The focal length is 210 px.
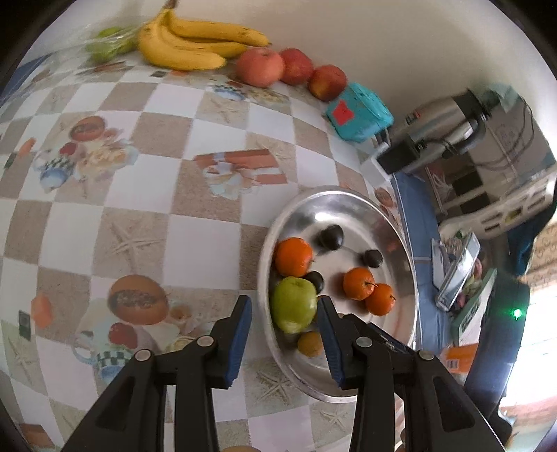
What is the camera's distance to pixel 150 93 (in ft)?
0.582

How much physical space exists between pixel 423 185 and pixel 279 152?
0.450 meters

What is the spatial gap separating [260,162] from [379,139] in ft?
1.103

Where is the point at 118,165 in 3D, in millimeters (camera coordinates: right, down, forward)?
(-157, -76, 150)

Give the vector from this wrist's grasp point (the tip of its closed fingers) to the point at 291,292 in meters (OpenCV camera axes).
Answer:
(0.008, 0.001, 0.028)

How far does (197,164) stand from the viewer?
190 millimetres

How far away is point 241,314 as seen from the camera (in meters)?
0.097

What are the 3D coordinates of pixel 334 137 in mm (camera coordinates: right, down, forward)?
(86, -176, 313)

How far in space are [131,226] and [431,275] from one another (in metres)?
0.485

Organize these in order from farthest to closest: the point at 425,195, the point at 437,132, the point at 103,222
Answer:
the point at 425,195, the point at 437,132, the point at 103,222

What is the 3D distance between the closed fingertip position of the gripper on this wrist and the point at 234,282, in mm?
63

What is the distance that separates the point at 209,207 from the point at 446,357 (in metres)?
0.521

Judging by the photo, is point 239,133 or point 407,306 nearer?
point 239,133

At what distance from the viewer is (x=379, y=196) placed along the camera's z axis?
325 millimetres

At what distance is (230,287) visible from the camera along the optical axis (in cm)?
17.6

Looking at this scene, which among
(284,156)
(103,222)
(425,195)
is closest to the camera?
(103,222)

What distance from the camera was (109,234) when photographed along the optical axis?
136 millimetres

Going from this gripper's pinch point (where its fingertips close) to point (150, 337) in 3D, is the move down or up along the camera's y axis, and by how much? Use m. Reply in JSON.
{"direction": "down", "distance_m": 0.037}

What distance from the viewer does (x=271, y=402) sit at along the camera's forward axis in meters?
0.158

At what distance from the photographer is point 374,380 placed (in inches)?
2.20

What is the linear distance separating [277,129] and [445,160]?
599mm

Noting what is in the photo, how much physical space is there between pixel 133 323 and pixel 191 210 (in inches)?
4.29

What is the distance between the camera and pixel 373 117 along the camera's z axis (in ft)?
0.870

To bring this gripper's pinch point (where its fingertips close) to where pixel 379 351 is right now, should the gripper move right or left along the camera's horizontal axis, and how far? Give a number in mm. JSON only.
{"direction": "right", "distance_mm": 39}

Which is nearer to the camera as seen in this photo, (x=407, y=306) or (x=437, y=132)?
(x=407, y=306)

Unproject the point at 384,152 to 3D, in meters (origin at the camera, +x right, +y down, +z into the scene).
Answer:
(0.160, -0.144, 0.285)
